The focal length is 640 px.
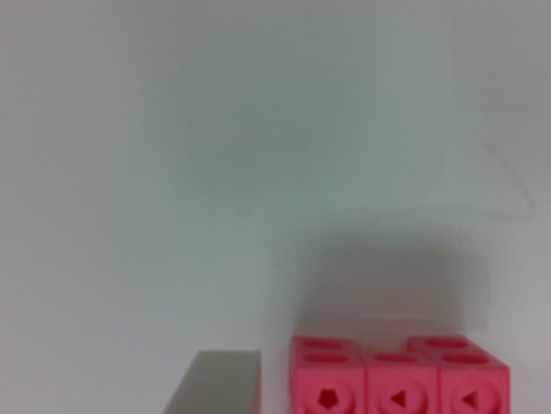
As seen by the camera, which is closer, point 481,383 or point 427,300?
point 481,383

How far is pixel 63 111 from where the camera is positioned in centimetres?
20.4

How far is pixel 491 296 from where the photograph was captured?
0.664 ft

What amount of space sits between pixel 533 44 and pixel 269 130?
90mm

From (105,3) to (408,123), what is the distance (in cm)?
10.4

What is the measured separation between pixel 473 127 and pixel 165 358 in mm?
122

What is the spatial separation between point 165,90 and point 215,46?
2.1 cm

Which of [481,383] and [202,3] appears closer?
[481,383]

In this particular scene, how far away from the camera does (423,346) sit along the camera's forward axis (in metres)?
0.19

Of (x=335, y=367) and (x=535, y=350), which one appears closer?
(x=335, y=367)

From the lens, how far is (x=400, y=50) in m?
0.20

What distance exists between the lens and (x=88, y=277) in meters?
0.20

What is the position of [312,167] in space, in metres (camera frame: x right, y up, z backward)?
(0.012, 0.013, -0.204)

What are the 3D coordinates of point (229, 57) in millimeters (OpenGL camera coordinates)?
(-15, 48, -205)

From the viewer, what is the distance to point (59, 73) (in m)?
0.20

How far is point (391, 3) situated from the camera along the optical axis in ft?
0.68

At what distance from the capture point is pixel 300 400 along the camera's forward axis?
0.16 metres

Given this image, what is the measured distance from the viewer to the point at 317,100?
204 millimetres

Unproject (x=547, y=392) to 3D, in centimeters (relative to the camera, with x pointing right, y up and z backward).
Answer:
(8.6, -5.9, -20.2)

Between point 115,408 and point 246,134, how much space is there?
3.73 inches

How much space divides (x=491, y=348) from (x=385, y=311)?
3.5cm
